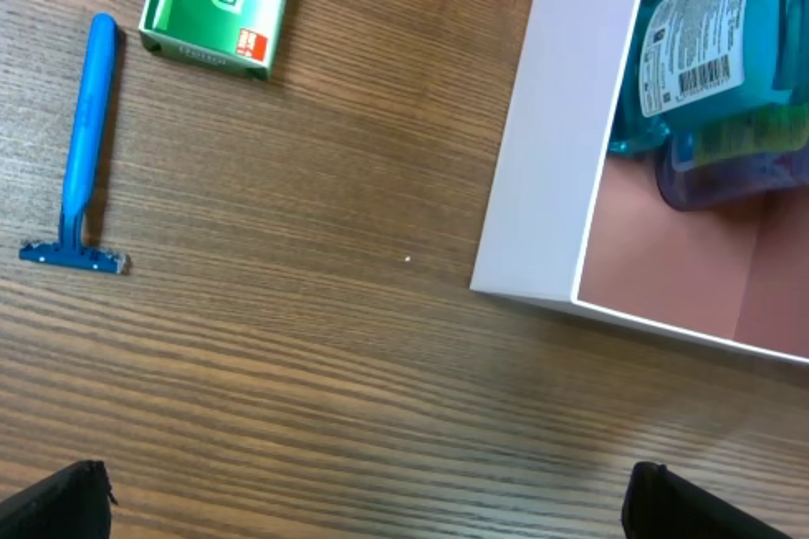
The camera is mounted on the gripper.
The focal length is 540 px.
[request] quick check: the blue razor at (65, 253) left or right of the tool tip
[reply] To line up with the blue razor at (65, 253), the gripper must shift left.
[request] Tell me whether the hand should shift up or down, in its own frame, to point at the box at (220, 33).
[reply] To aim directly at the box at (220, 33), the end effector must shift, in its own frame, up.
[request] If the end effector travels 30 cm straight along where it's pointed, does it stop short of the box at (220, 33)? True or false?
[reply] false
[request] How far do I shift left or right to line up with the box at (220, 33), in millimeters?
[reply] Measured sideways from the fingers, the position of the box at (220, 33) is 64 mm left.
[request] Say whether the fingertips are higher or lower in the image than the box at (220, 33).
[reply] The fingertips are lower in the image.
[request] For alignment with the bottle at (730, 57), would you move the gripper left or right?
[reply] The bottle at (730, 57) lies to the gripper's right.
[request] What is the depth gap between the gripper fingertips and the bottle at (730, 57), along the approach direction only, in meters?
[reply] Along the tool axis, the bottle at (730, 57) sits beyond the tool tip by 0.171 m.
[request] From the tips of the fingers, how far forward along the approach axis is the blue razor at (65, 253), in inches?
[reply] The forward distance from the fingertips along the approach axis to the blue razor at (65, 253) is 6.0 in.
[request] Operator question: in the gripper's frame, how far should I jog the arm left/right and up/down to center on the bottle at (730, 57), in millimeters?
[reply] The sideways and vertical offset from the gripper's axis to the bottle at (730, 57) is 150 mm right and 65 mm up.
